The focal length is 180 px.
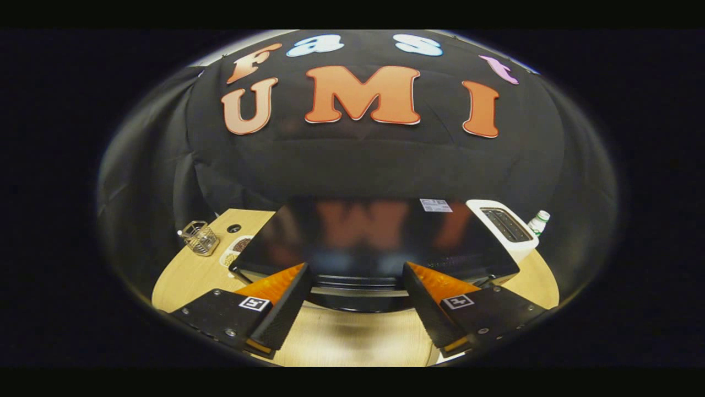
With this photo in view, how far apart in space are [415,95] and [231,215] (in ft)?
2.85

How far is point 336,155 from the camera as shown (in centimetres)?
55.9

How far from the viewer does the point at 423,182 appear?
58.0 centimetres

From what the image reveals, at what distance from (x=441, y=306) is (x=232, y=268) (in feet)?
0.76

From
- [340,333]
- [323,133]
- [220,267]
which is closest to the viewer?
[340,333]

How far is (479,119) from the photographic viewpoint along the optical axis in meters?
0.43

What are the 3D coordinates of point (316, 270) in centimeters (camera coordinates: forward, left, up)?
(18.6, 4.5, -8.3)

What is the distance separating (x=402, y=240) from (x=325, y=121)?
472mm

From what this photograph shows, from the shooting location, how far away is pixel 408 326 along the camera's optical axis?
10.37 inches

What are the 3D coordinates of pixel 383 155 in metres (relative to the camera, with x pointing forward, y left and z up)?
(0.543, -0.083, 0.180)

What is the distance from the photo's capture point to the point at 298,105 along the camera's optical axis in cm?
47.1

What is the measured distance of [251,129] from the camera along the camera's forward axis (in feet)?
1.74

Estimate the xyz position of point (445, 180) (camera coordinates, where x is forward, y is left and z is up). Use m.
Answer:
(0.564, -0.303, 0.102)

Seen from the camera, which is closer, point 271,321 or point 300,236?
point 271,321

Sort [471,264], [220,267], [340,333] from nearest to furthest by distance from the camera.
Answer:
[471,264] < [340,333] < [220,267]

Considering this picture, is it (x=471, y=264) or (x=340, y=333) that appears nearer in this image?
(x=471, y=264)

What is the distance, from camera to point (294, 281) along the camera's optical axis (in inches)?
4.65

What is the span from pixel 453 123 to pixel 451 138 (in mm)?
56

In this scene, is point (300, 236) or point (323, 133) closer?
point (300, 236)

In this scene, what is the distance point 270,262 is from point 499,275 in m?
0.29

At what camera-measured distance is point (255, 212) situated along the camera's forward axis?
0.67 metres

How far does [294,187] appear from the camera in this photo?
64.5cm

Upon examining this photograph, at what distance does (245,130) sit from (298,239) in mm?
590
